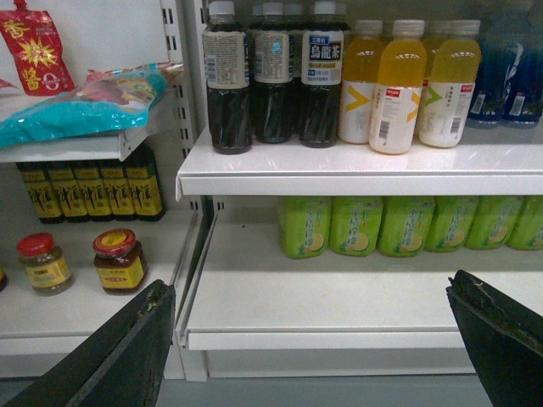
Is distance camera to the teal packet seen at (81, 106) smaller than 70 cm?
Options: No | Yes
Yes
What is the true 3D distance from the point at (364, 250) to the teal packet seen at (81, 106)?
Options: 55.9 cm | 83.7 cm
55.9 cm
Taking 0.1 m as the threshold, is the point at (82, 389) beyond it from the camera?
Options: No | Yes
No
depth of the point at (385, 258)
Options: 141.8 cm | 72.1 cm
72.1 cm
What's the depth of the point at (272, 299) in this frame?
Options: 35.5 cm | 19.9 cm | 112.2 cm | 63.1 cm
63.1 cm
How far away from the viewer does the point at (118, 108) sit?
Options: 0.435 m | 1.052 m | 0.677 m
0.435 m
